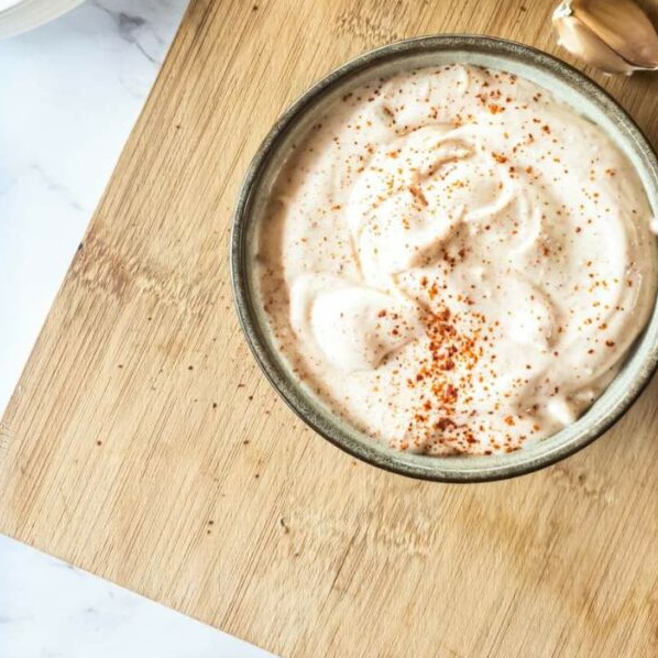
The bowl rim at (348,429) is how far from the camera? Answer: 408 millimetres
